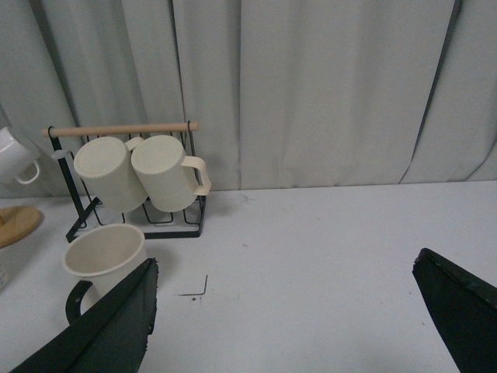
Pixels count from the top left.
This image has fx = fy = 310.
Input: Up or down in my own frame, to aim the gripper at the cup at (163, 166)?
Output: To aim directly at the cup at (163, 166), the end effector must shift, in its own frame, down.
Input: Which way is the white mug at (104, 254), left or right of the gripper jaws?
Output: With respect to the fingers, the white mug at (104, 254) is located on the left.
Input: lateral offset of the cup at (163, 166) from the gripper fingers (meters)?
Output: Measured left/right from the fingertips, the cup at (163, 166) sits 0.126 meters to the left.
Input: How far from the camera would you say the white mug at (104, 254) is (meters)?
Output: Looking through the camera, the white mug at (104, 254) is about 0.413 meters away.
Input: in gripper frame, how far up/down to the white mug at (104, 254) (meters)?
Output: The up/down move of the end effector in its own frame that lines it up with the white mug at (104, 254) is 0.212 meters down.
